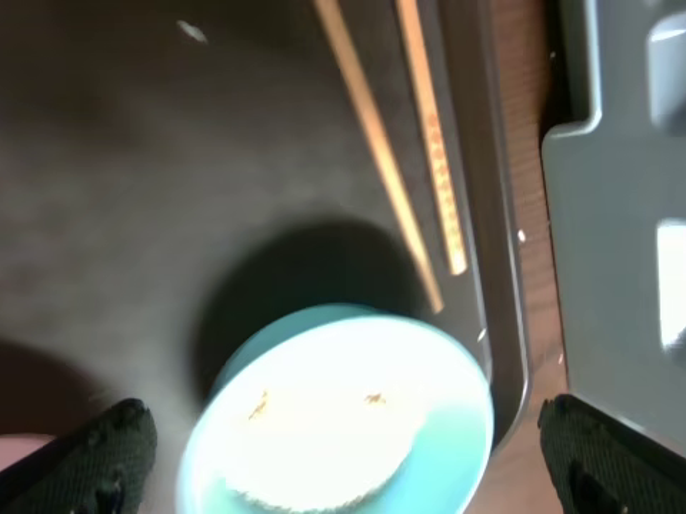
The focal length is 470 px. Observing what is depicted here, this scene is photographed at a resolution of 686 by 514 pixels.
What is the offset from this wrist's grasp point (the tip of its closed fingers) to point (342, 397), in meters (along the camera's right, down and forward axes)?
(0.000, 0.027, 0.107)

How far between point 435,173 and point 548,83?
6.7 cm

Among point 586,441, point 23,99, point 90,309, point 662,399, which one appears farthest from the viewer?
point 662,399

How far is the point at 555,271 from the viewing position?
23.7 cm

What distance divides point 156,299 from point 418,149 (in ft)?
0.403

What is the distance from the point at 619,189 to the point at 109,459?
0.194 meters

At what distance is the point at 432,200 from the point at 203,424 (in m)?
0.127

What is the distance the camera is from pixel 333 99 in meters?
0.183

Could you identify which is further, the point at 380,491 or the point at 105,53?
the point at 380,491

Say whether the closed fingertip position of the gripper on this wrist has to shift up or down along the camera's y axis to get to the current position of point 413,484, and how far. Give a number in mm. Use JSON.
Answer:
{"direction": "down", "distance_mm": 67}

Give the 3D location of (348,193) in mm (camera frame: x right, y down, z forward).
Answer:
(2, -26, 194)

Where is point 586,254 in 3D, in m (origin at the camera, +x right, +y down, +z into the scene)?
(0.113, -0.001, 0.214)

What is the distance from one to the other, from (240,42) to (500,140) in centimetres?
11.5

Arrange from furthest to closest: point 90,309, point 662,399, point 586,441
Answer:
point 662,399, point 90,309, point 586,441

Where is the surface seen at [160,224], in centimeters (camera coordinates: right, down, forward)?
(-7.0, -1.2, 17.7)

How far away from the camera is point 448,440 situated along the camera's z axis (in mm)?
197

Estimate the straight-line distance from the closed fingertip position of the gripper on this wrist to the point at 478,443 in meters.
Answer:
0.112

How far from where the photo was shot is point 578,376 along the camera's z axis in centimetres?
25.0

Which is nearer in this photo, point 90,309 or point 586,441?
point 586,441

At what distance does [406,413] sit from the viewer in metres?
0.209

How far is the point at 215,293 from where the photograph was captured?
0.189 metres

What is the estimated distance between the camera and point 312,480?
0.686 ft

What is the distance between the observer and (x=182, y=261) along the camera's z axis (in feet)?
0.599

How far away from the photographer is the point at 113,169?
168mm

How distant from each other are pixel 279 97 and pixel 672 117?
0.141m

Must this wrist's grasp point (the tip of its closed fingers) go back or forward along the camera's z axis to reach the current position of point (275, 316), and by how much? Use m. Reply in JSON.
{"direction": "forward", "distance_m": 0.103}

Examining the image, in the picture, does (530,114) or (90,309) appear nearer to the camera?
(90,309)
